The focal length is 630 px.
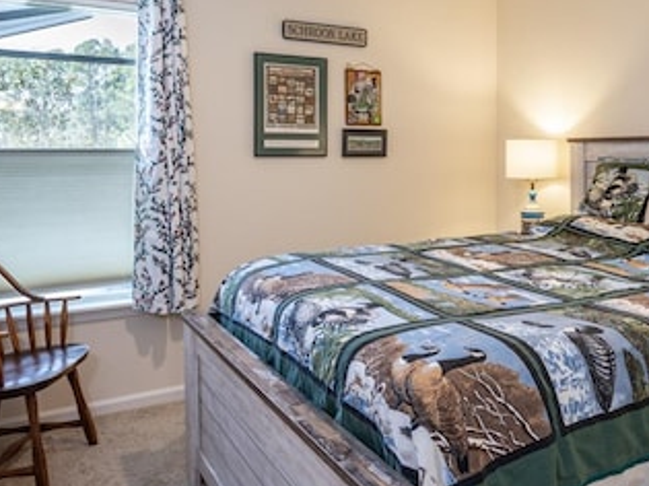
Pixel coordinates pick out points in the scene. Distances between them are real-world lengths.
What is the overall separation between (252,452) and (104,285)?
1.83 meters

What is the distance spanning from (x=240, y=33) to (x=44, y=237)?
4.75ft

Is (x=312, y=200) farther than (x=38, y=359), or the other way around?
(x=312, y=200)

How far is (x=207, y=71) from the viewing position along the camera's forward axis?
3423 mm

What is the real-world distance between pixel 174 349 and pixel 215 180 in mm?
920

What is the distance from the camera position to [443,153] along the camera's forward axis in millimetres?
4174

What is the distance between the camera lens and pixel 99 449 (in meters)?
3.03

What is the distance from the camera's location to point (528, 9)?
391 cm

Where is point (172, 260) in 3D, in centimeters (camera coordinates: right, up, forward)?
(-74, -7, 332)

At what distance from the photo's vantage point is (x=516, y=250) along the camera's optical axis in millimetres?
2747

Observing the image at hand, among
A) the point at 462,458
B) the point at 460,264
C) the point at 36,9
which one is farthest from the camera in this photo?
the point at 36,9

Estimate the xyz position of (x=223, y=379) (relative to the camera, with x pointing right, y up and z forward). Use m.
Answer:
(-0.32, -0.45, 2.26)

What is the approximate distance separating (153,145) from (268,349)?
1.60 metres

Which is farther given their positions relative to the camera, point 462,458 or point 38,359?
point 38,359

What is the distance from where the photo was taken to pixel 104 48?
11.0 feet

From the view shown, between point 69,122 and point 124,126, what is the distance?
26 cm

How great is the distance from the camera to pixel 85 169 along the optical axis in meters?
3.40

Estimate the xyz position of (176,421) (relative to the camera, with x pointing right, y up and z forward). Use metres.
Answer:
(-0.69, -0.84, 3.31)

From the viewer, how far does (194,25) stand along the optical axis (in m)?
3.37

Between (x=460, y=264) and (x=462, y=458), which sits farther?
(x=460, y=264)

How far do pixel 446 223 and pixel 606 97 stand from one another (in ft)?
4.46

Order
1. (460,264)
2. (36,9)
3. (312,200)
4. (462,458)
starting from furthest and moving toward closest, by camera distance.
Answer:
(312,200)
(36,9)
(460,264)
(462,458)

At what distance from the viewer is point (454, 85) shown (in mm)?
4140
